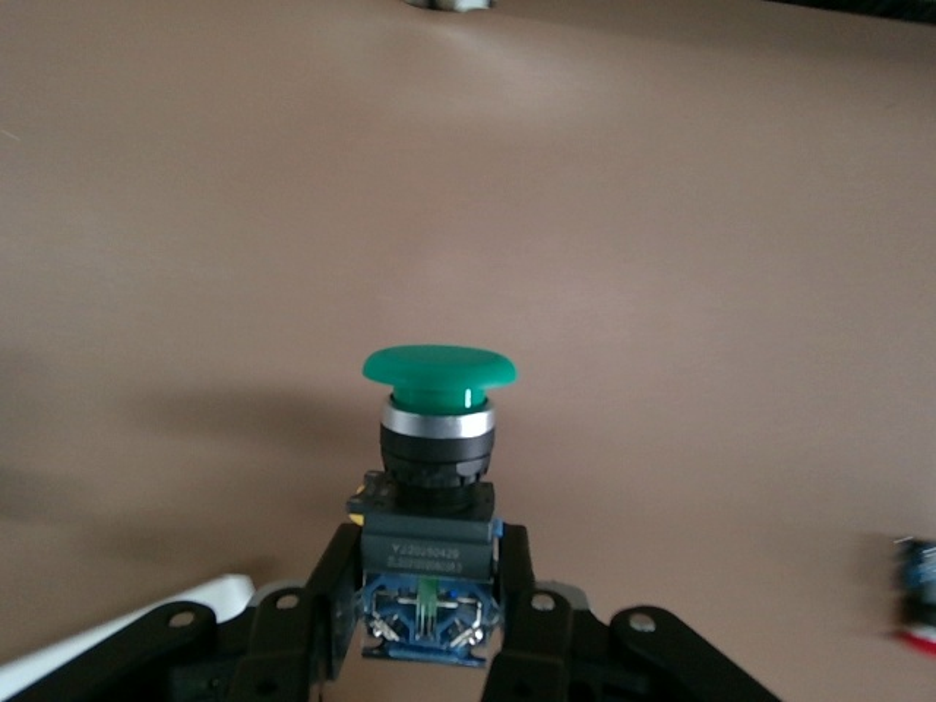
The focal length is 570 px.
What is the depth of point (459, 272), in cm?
43.5
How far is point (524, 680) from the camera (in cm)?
8.8
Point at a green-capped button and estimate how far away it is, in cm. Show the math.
Pixel: (433, 379)
Edges: (375, 380), (514, 380)
Size in the image = 514 - 375 = 139 px
Real size: about 3.8 cm
Distance from the camera = focal length * real size / size in the image = 570 * 3.8 / 139 = 15.6 cm
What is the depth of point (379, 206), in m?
0.437
